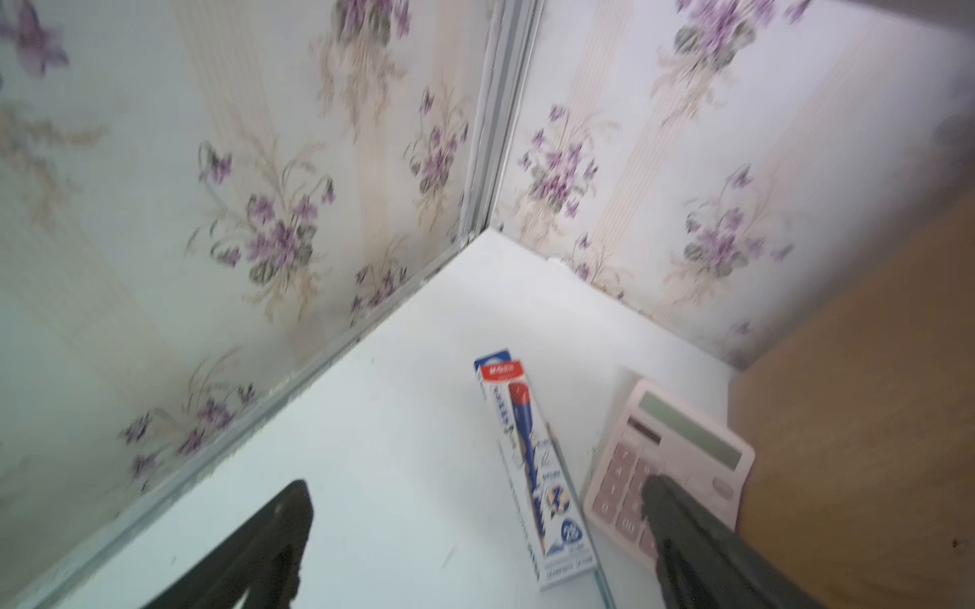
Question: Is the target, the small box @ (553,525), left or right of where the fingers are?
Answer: Hmm, right.

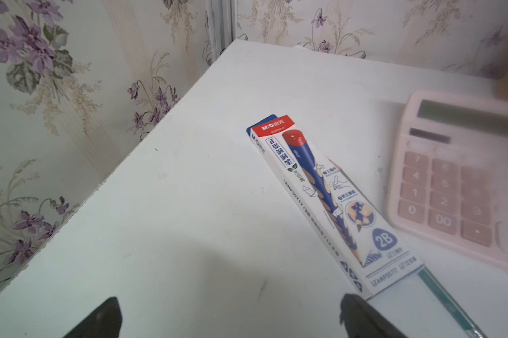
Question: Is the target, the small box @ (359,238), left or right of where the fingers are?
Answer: Hmm, right.

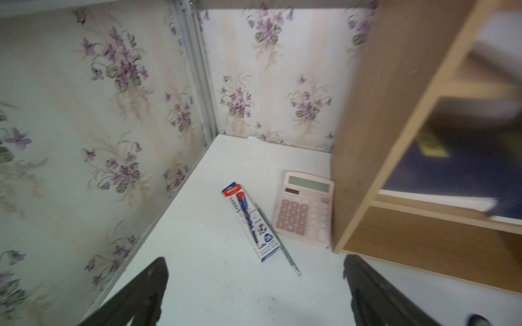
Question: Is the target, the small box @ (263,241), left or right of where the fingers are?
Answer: Hmm, right.

